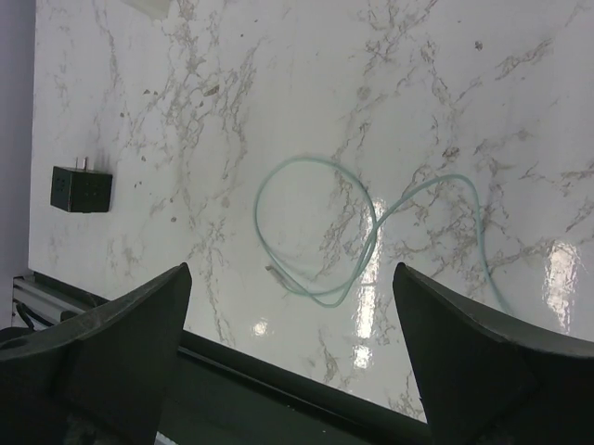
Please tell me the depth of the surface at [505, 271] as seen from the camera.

27.2 cm

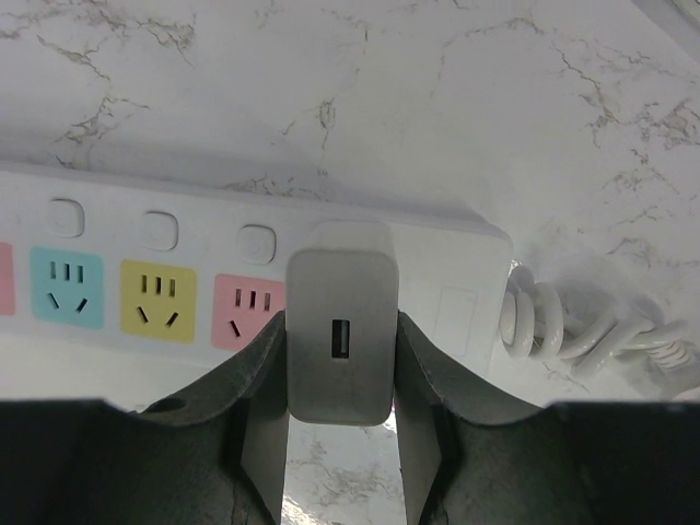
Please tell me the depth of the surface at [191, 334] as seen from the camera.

18.3 cm

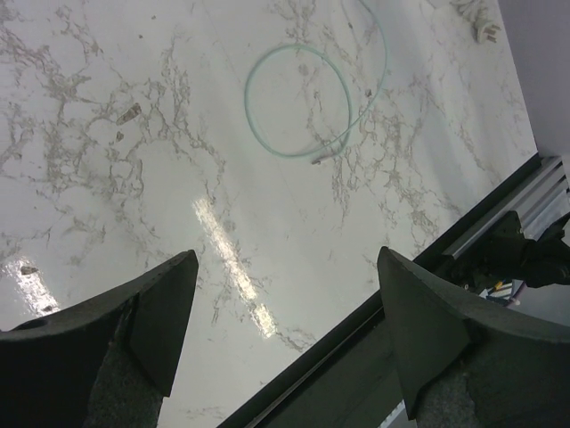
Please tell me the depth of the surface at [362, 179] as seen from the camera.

43.2 cm

